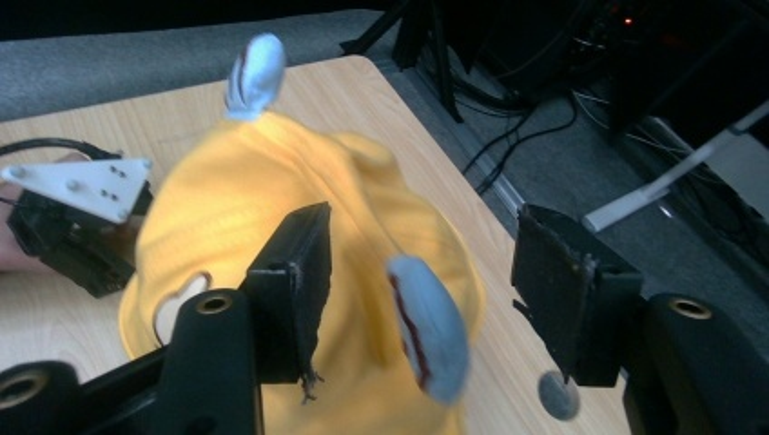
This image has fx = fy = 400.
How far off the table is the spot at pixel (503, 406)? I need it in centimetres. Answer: 0.0 cm
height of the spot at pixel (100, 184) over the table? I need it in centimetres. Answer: 13.5 cm
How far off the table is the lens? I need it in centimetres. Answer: 39.9 cm
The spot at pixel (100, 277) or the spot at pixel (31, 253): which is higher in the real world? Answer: the spot at pixel (31, 253)
